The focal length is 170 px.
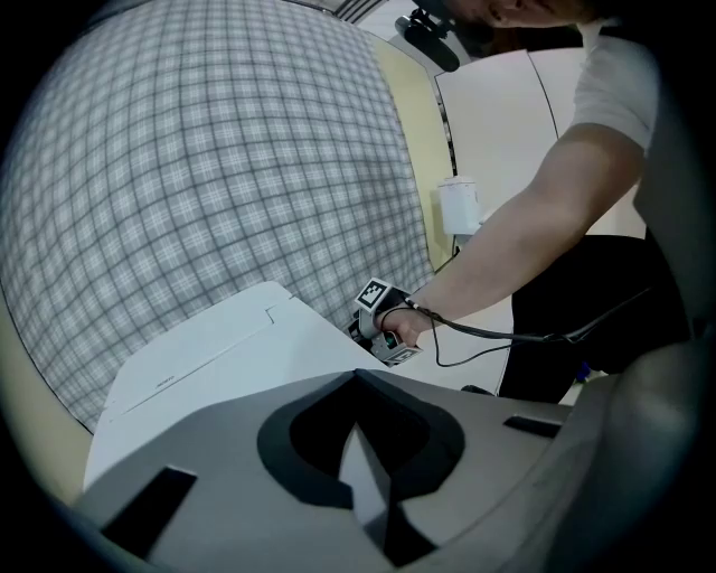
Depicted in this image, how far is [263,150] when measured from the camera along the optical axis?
0.350 metres

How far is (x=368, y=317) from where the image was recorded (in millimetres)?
293

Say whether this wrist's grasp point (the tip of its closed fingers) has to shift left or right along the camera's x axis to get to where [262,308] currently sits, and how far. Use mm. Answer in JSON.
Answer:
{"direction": "left", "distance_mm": 154}

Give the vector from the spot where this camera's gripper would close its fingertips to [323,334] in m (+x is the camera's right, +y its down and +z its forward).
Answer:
(-0.042, -0.004, 0.054)

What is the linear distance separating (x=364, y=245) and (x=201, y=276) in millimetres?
527

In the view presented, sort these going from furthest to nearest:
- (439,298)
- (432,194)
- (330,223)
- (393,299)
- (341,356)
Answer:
(432,194), (330,223), (393,299), (439,298), (341,356)

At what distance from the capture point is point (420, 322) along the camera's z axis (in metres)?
0.265

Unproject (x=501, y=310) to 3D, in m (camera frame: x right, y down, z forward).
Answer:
(0.716, 0.128, 0.691)

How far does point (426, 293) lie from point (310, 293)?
373mm

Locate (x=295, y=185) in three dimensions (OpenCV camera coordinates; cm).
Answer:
(-18.0, -28.9, 43.3)

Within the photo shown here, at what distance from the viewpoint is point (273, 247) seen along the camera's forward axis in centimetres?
42.5

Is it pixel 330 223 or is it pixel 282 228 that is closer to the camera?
pixel 282 228

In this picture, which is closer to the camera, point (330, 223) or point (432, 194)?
point (330, 223)

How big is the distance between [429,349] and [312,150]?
849 mm

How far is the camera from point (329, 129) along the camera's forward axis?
1.505 ft

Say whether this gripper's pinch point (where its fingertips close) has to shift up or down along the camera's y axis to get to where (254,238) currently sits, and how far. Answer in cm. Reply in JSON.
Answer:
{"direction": "up", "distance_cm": 17.2}

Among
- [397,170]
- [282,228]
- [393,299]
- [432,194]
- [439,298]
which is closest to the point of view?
[439,298]

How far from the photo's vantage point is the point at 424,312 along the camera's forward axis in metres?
0.255

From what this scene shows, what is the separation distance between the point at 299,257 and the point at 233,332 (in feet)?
1.053

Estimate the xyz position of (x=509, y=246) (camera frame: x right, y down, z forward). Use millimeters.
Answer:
(173, -44, 153)

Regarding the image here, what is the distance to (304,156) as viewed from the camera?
430mm

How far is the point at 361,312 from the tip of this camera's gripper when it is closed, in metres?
0.199

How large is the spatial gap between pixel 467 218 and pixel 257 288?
101.5cm

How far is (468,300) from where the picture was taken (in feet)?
0.690

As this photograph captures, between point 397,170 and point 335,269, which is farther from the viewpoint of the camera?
point 397,170

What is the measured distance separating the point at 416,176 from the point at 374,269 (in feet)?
2.046

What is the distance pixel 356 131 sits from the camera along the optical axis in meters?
0.529
